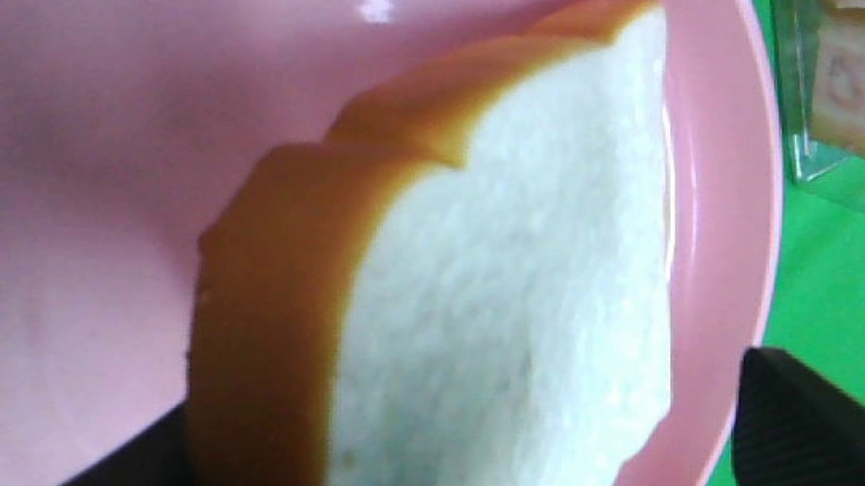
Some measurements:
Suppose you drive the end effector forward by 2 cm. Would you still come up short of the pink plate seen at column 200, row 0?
Yes

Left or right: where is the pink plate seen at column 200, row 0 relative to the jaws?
left

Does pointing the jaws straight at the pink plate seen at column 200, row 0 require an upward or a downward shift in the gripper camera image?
up

